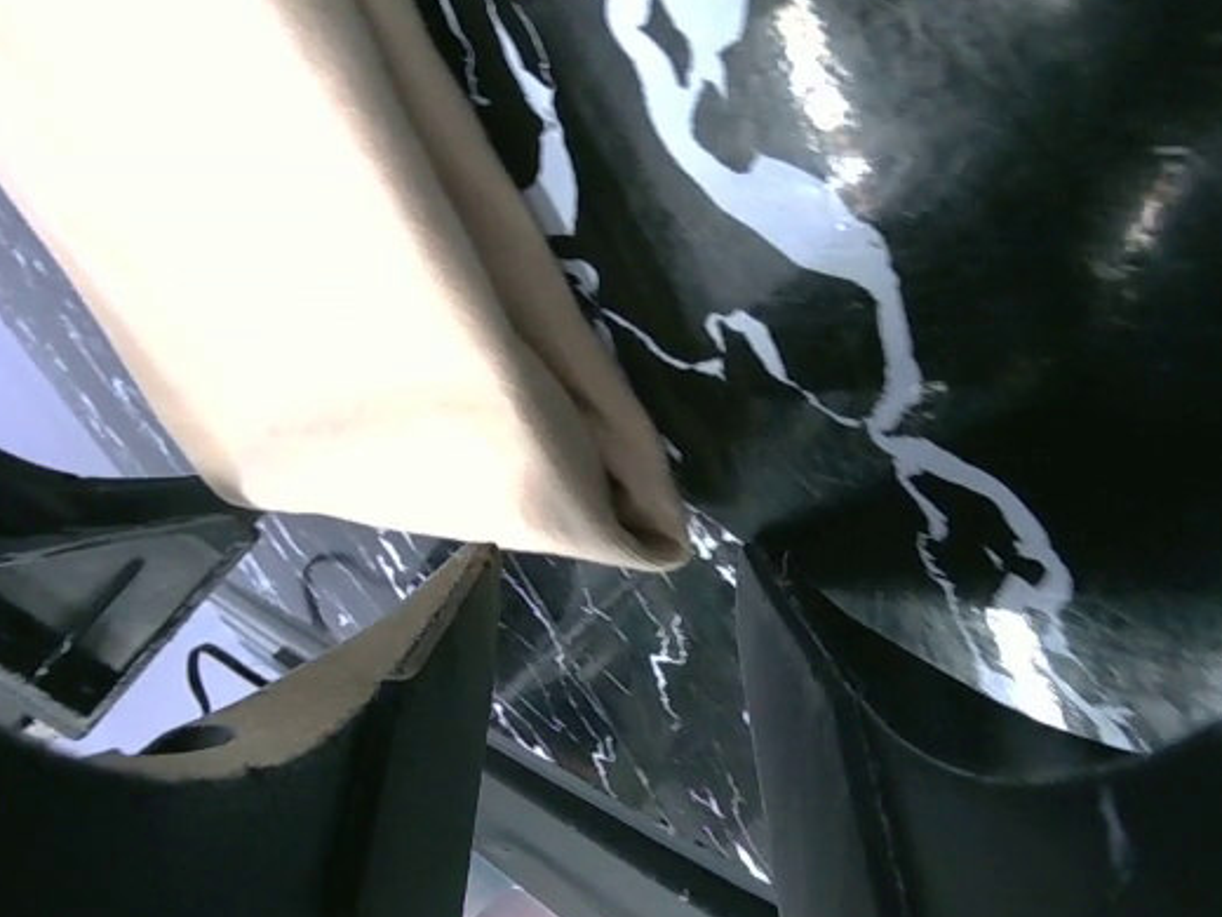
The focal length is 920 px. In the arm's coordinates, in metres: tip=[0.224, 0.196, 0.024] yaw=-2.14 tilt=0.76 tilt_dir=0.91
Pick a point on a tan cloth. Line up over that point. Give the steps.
Tan cloth: pixel (186, 62)
Going straight down, the gripper lands at: (637, 549)
Offset right in the picture: about -0.094 m
Offset up in the picture: about 0.056 m
Picture right, in the arm's axes = (cos(yaw), sin(yaw)) = (cos(-2.14), sin(-2.14)) = (-0.539, -0.842)
Picture up, in the arm's axes = (-sin(yaw), cos(yaw)) = (0.842, -0.539)
Move = offset right * picture right + offset up * picture up = -0.094 * (-0.539, -0.842) + 0.056 * (0.842, -0.539) = (0.098, 0.049) m
Target = tip + move = (0.224, 0.196) + (0.098, 0.049) = (0.322, 0.245) m
Distance to move = sqrt(0.098^2 + 0.049^2) = 0.110 m
Lined up before the move (within 0.02 m)? 0.110 >= 0.02, so no
